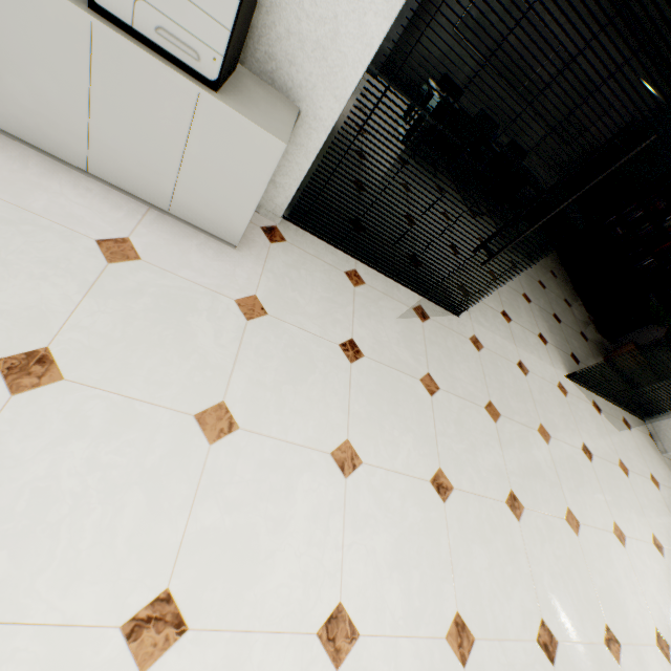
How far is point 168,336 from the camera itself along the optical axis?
5.56ft

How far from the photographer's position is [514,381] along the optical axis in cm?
344

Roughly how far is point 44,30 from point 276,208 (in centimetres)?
140

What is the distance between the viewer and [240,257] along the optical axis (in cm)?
223

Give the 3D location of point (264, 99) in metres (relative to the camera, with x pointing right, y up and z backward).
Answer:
(-0.38, 1.27, -1.80)

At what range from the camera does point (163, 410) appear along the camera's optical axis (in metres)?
1.51

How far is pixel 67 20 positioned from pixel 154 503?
197cm

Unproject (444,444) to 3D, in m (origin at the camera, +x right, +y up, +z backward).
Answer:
(0.78, -0.78, -2.40)

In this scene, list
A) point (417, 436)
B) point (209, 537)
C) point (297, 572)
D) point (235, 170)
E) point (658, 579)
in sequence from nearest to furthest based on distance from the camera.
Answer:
1. point (209, 537)
2. point (297, 572)
3. point (235, 170)
4. point (417, 436)
5. point (658, 579)

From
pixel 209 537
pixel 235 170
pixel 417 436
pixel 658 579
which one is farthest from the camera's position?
pixel 658 579

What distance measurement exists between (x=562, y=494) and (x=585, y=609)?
2.63 feet

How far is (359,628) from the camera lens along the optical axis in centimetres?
150

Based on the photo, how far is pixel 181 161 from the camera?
1.79 metres

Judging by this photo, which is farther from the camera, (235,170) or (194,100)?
(235,170)

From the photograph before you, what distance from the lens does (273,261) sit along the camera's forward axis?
2.38 m

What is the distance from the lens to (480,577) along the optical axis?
1997mm

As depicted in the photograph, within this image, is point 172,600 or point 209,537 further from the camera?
point 209,537

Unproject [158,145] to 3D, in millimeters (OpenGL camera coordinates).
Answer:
(-906, 975, -1720)

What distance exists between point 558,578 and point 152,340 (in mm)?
3056

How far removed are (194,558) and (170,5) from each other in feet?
7.14

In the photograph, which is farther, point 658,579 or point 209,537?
point 658,579

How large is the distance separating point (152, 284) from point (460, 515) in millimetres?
2308

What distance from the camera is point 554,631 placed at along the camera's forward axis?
6.86 ft
